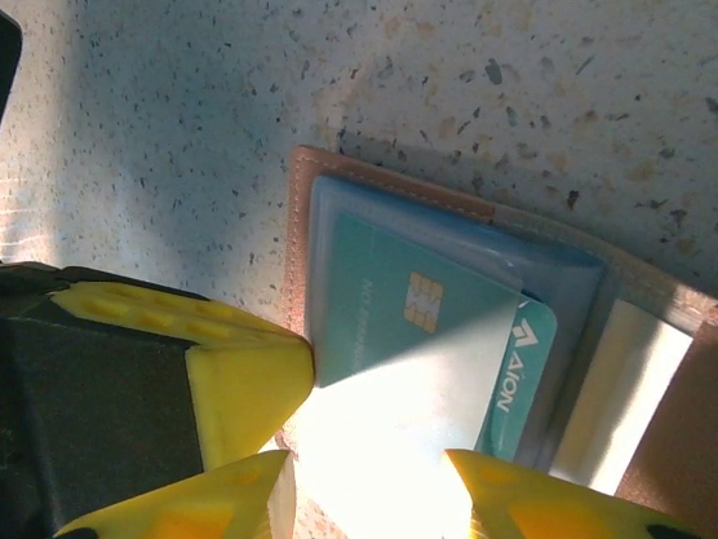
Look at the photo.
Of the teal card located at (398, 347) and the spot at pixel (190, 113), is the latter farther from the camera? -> Yes
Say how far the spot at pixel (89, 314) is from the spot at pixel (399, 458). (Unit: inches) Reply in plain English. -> Measured in 3D, the distance from the spot at pixel (89, 314) to the spot at pixel (399, 458) is 3.0 inches.
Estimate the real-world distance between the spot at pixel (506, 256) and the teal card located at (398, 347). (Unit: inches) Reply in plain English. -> As the crow flies, the spot at pixel (506, 256) to the teal card located at (398, 347) is 1.4 inches.
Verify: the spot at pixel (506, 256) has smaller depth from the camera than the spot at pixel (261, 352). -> Yes
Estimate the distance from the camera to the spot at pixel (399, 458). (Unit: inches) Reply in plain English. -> In camera coordinates, the spot at pixel (399, 458) has a depth of 4.7 inches.
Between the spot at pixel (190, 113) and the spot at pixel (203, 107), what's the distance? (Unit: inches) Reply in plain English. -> The estimated distance from the spot at pixel (203, 107) to the spot at pixel (190, 113) is 0.3 inches.
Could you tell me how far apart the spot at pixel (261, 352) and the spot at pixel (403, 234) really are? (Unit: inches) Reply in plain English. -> As the crow flies, the spot at pixel (261, 352) to the spot at pixel (403, 234) is 1.7 inches.
